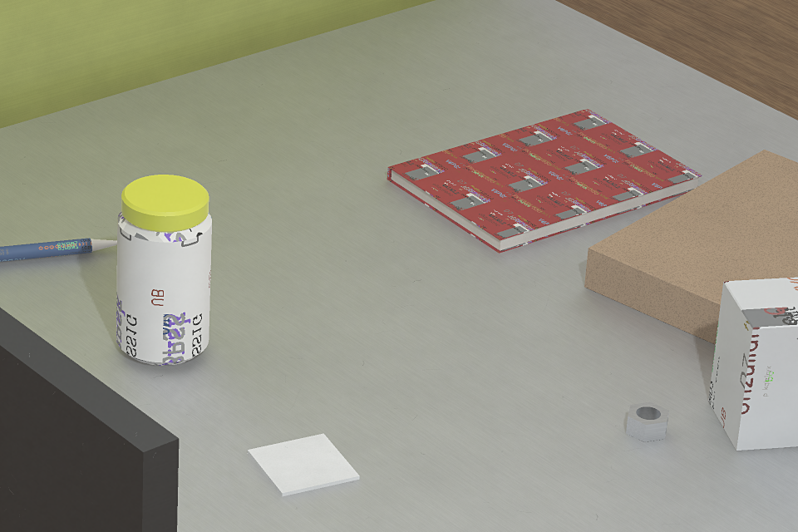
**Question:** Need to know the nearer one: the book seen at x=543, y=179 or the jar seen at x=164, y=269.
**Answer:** the jar

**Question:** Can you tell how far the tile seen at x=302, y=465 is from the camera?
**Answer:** 1.82 m

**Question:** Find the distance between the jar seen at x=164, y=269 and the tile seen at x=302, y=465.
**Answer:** 0.17 m

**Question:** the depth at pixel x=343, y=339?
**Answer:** 1.96 m

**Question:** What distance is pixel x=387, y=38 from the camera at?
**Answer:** 2.41 m

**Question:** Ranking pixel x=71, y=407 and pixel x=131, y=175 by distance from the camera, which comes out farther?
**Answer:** pixel x=131, y=175

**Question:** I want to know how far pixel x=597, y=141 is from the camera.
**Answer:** 2.23 m

